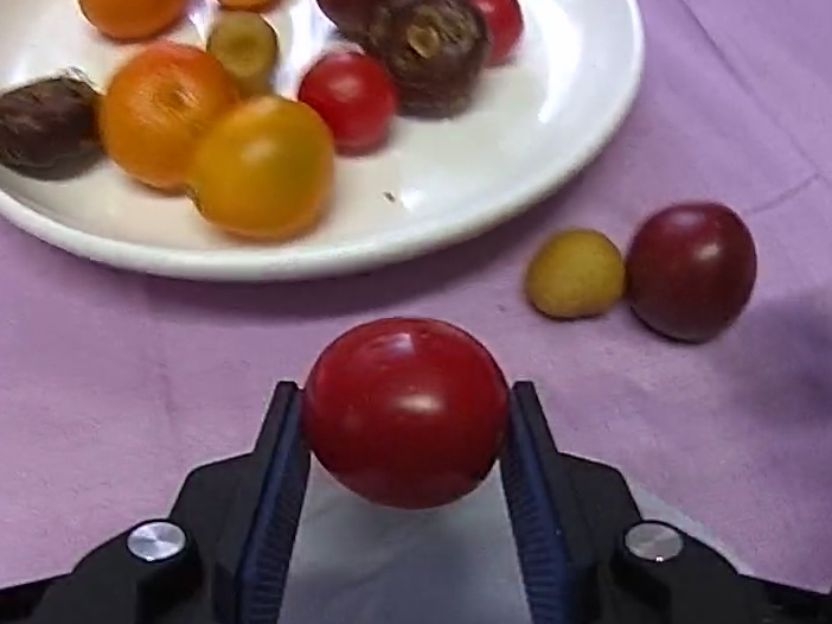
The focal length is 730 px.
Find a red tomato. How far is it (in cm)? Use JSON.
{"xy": [407, 413], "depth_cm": 10.3}
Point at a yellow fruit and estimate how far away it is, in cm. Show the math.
Pixel: (573, 273)
Edge pixels: (524, 274), (625, 274)
Apparent size = 625 - 524 = 101 px
Real size ~ 2.8 cm
Depth = focal length * real size / apparent size = 730 * 2.8 / 101 = 20.2 cm
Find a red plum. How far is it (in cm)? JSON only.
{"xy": [691, 271], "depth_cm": 18.4}
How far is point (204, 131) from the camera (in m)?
0.201
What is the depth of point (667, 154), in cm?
24.9
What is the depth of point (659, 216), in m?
0.197
